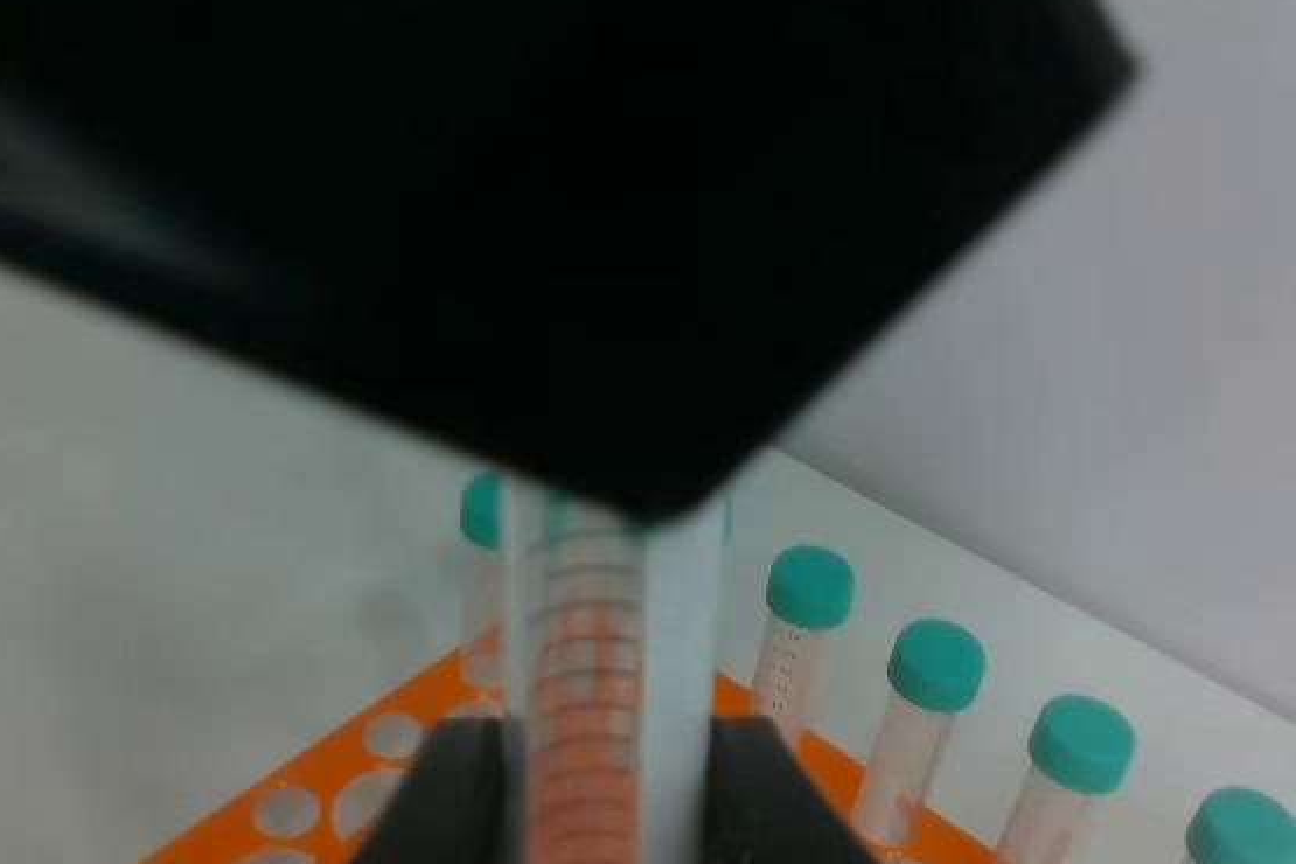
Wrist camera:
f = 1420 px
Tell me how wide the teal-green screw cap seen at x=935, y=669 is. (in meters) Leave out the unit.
0.022

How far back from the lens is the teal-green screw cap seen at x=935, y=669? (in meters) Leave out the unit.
0.355

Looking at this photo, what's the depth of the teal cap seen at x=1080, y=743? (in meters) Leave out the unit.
0.336

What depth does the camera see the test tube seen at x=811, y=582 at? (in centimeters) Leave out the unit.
36.3

